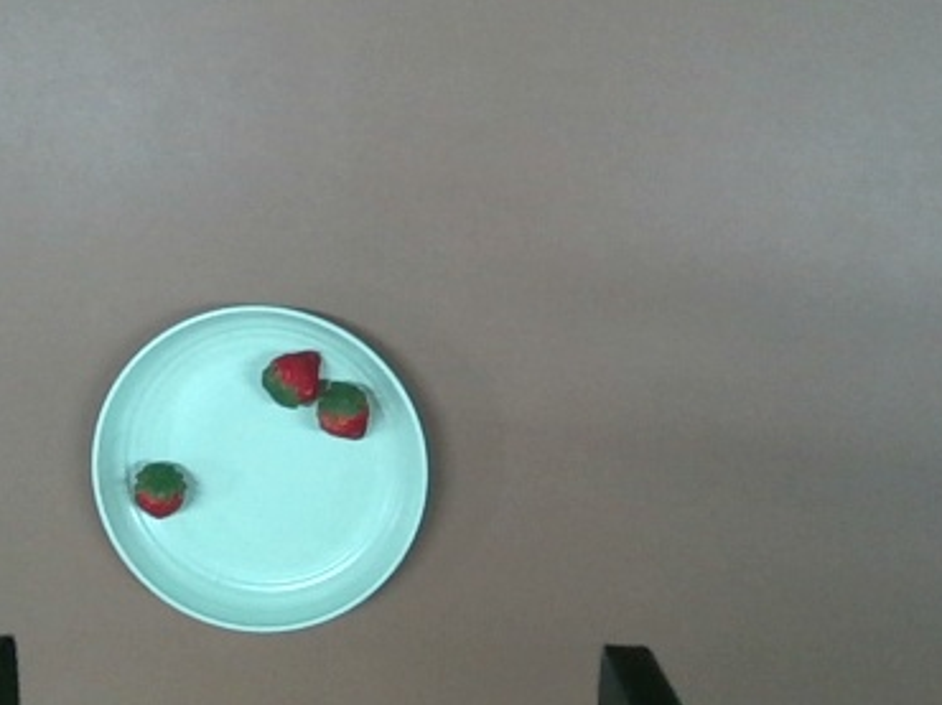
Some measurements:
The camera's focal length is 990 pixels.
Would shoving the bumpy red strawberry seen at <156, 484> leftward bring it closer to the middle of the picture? no
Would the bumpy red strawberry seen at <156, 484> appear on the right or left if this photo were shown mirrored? right
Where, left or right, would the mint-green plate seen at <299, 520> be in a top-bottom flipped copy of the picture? left
